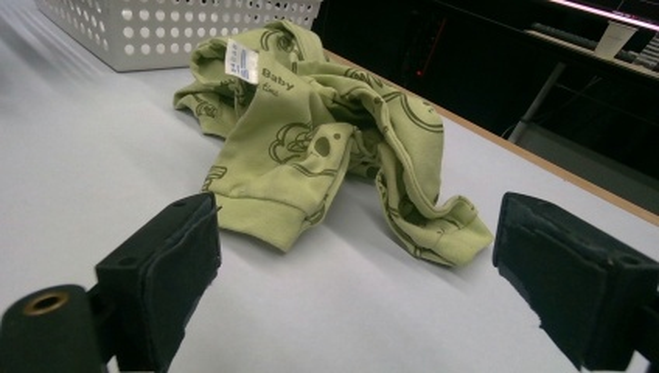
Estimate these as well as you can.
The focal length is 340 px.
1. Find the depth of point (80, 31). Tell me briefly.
Somewhere near 33.2 centimeters.
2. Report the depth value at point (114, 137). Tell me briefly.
Looks like 23.9 centimeters.
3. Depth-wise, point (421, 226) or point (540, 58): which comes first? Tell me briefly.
The closer one is point (421, 226).
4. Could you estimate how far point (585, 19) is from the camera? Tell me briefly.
It's about 127.3 centimeters away.
